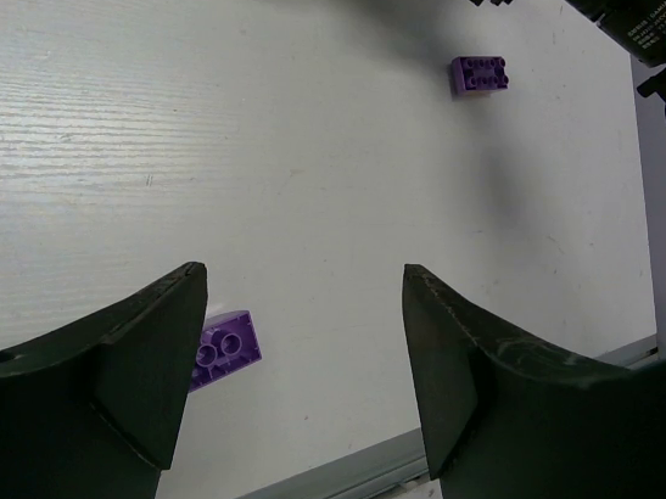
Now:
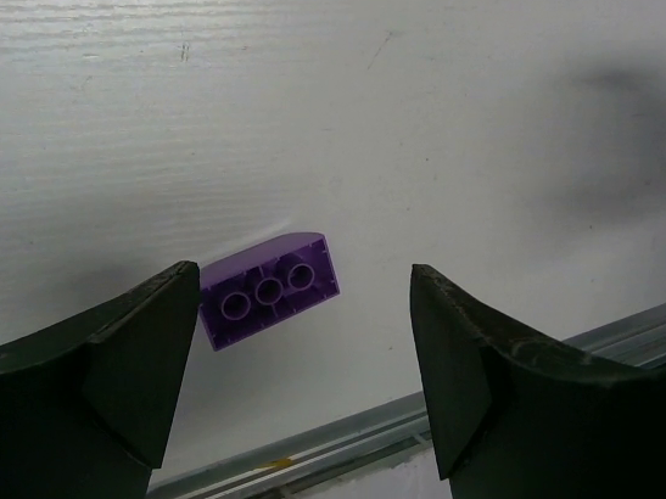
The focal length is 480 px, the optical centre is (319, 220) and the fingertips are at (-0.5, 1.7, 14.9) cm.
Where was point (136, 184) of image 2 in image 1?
[106, 273]
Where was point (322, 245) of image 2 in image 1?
[247, 318]
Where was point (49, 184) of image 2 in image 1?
[40, 270]
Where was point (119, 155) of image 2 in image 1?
[96, 250]
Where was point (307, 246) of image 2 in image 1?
[236, 319]
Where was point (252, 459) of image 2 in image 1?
out of view
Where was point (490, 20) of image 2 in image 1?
[362, 164]
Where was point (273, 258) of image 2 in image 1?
[210, 328]
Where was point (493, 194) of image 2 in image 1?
[378, 287]
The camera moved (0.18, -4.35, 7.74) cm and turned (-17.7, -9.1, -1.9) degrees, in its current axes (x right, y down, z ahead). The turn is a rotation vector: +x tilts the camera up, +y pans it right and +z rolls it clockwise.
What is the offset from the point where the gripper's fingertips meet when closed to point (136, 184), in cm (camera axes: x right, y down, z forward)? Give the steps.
Same point in image 1: (106, 273)
Lens distortion: small
Corrected for the turn = (106, 273) rotated by (17.7, 9.1, 1.9) degrees = (191, 118)
Disparity in y = 118 - 184 = -66 px
Pixels from centre = 118 - 220 = -102 px
Depth = (focal length × move down - pixels from centre × move ahead) / disparity = (480 × (-4.35) - (-102) × 7.74) / (-66) = (-2088 - (-789.48)) / (-66) = -1298.52 / (-66) = 19.7 cm
Right of the camera = (x - centre x) × depth / focal length = (136 - 319) × 19.7 / 480 = -7.5 cm
Down from the camera = (y - centre y) × depth / focal length = (184 - 220) × 19.7 / 480 = -1.5 cm
From the fingertips = (right, down, depth) - fingertips = (-7.5, -1.5, 19.7) - (-0.5, 1.7, 14.9) = (-7.0, -3.2, 4.8) cm
Between the fingers? no
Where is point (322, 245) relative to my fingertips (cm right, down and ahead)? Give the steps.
Same point in image 1: (247, 318)
Lens distortion: small
Corrected for the turn = (247, 318) rotated by (17.7, 9.1, 1.9) degrees = (324, 167)
Disparity in y = 167 - 245 = -78 px
Pixels from centre = 167 - 220 = -53 px
Depth = (focal length × move down - pixels from centre × move ahead) / disparity = (480 × (-4.35) - (-53) × 7.74) / (-78) = (-2088 - (-410.22)) / (-78) = -1677.78 / (-78) = 21.5 cm
Right of the camera = (x - centre x) × depth / focal length = (322 - 319) × 21.5 / 480 = 0.1 cm
Down from the camera = (y - centre y) × depth / focal length = (245 - 220) × 21.5 / 480 = 1.1 cm
From the fingertips = (right, down, depth) - fingertips = (0.1, 1.1, 21.5) - (-0.5, 1.7, 14.9) = (0.6, -0.6, 6.6) cm
Between the fingers? no
